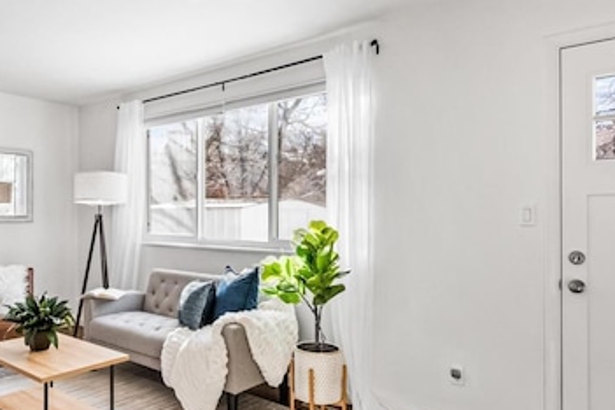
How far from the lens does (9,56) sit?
12.0 ft

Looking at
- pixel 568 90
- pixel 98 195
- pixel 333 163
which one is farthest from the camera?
pixel 98 195

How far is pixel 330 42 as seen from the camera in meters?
3.64

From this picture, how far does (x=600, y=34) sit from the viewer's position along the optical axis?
112 inches

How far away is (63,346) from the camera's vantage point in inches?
113

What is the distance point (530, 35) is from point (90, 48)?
285 centimetres

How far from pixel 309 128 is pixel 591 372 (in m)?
2.23

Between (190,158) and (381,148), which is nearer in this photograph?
(381,148)

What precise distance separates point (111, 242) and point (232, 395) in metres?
2.70

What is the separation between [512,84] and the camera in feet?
9.95

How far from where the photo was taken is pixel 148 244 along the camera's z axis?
4678 millimetres

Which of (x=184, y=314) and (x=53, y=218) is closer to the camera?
(x=184, y=314)

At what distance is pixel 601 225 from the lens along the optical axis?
2840 mm

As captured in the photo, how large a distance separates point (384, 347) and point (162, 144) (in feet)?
9.12

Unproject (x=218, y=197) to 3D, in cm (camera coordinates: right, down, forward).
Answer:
(-79, -7, 432)

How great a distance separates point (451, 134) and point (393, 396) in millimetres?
1670

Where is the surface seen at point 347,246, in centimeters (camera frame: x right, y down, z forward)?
(24, 27, 337)

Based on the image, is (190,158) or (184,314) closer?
(184,314)

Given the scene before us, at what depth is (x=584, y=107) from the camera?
9.47ft

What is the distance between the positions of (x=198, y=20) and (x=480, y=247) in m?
2.20

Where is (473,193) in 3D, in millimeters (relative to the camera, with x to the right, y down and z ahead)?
(922, -61, 3124)

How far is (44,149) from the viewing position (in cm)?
509

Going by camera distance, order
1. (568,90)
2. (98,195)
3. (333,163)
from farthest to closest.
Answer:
1. (98,195)
2. (333,163)
3. (568,90)
